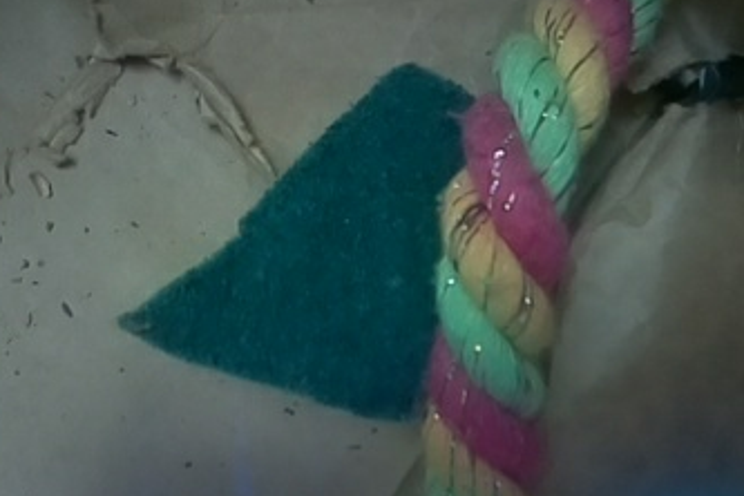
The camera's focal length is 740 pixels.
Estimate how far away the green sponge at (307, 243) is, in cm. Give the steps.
Actual size: about 4.1 cm
Endpoints: (263, 384), (349, 113)
Size in pixels = sqrt((349 - 263)^2 + (384 - 113)^2) = 284 px
Depth = focal length * actual size / size in pixels = 740 * 4.1 / 284 = 10.7 cm
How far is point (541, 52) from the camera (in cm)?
9.8
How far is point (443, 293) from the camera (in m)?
0.103
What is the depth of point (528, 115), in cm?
9.7
